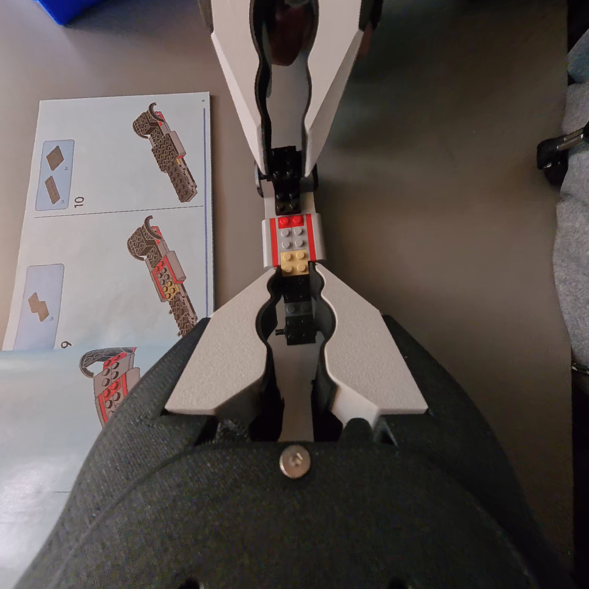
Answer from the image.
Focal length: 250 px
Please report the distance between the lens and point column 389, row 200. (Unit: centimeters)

17.8

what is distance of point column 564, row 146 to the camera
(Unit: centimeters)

15.3

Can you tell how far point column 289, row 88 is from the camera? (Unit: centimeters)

19.4

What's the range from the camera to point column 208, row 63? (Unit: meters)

0.197

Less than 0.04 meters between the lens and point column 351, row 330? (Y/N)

N.

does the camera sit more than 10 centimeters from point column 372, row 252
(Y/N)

Y.

